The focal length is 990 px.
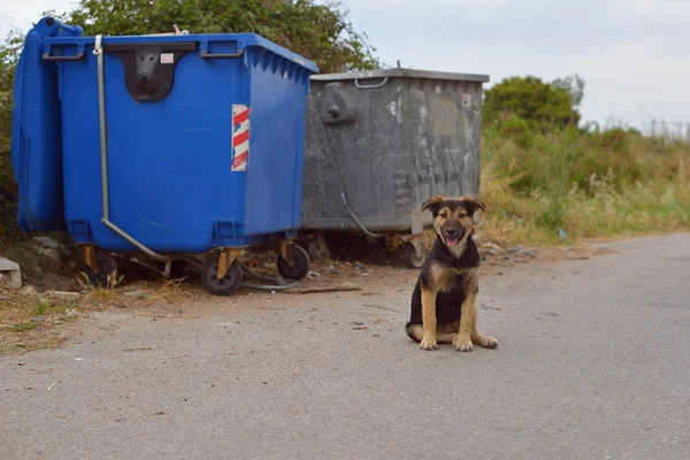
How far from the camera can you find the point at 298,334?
6.16m

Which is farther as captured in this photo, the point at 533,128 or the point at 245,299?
the point at 533,128

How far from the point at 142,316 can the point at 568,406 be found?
3268mm

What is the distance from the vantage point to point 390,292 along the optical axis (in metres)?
8.32

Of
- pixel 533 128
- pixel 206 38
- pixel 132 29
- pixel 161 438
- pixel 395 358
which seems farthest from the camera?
pixel 533 128

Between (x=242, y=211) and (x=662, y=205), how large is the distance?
12.3 m

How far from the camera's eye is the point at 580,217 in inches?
564

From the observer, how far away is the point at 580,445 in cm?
381

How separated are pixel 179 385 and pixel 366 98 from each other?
5635mm

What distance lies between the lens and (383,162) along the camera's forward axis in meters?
9.80

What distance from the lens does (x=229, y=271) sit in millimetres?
7699

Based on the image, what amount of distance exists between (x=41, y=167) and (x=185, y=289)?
1468mm

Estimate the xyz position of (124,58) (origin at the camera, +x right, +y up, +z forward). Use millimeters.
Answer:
(-1673, 1306, 7500)

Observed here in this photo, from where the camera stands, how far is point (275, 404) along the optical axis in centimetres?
438

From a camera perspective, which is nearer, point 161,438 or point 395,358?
point 161,438

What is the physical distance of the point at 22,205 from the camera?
25.2 ft

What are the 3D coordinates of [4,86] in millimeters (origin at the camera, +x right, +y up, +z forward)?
(-3079, 1293, 8914)

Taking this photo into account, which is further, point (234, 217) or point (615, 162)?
point (615, 162)

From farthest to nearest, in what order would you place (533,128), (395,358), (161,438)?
(533,128) > (395,358) > (161,438)

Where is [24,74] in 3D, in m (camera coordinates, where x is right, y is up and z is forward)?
(-2.48, 1.20, 7.63)

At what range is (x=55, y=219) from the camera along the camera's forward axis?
788 cm

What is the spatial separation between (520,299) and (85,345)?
12.3 ft

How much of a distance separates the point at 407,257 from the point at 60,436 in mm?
6581
